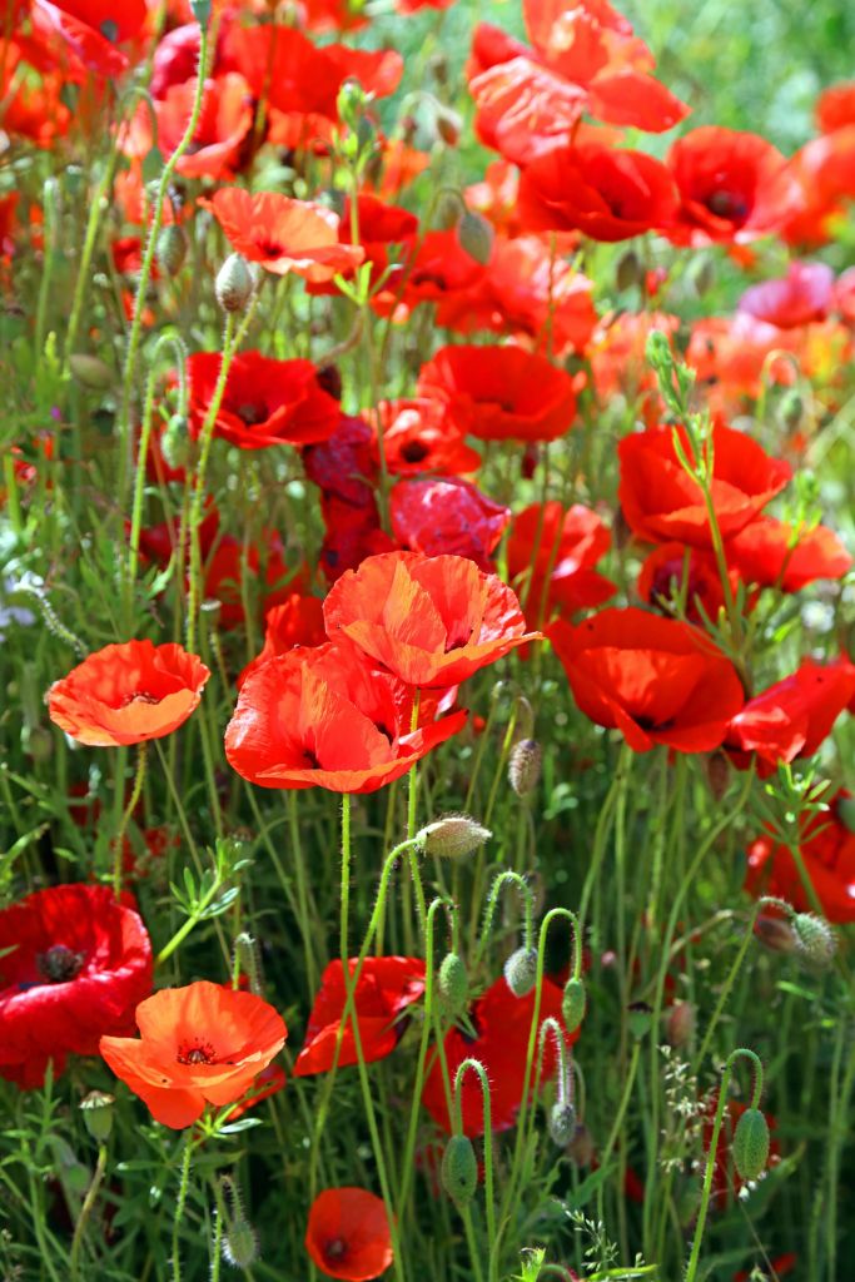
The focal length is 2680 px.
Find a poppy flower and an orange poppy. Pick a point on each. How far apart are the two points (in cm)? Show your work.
Poppy flower: at (328, 725), depth ≈ 82.7 cm
Orange poppy: at (195, 1049), depth ≈ 85.7 cm
Difference across the image ≈ 11.3 cm
Depth difference = 85.7 - 82.7 = 3.0 cm
Straight-line distance = √(difference across the image² + depth difference²) = √(11.3² + 3.0²) = 11.7 cm
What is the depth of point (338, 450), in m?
1.014
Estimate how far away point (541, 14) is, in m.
1.099
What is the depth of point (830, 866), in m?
1.064
